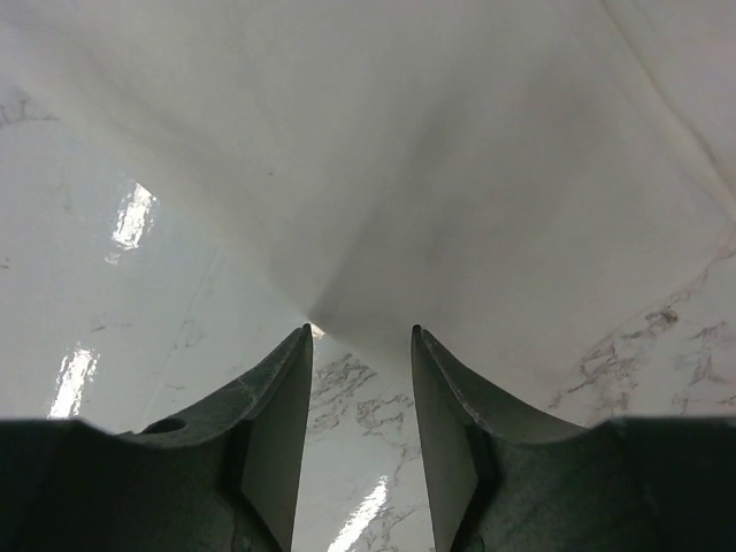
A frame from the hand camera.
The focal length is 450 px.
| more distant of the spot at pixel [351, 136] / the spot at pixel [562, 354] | spot at pixel [562, 354] |
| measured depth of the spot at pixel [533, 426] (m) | 0.073 |
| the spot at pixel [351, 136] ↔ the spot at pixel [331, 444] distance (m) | 0.123 |
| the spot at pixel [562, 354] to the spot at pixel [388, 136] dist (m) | 0.109 |
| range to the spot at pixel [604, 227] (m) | 0.159 |
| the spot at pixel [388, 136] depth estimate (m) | 0.144 |
